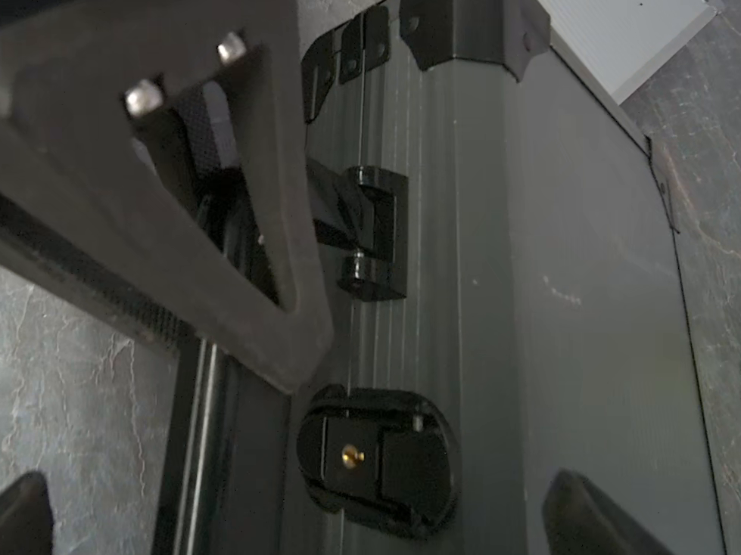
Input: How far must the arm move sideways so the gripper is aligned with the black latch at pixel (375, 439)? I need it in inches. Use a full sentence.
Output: The side offset from the fingertips to the black latch at pixel (375, 439) works out to 0.8 inches to the right.
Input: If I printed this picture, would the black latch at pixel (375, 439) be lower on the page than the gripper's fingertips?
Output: No.
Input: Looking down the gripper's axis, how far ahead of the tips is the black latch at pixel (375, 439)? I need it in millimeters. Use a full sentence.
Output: The gripper's remaining advance to be level with the black latch at pixel (375, 439) is 29 millimeters.
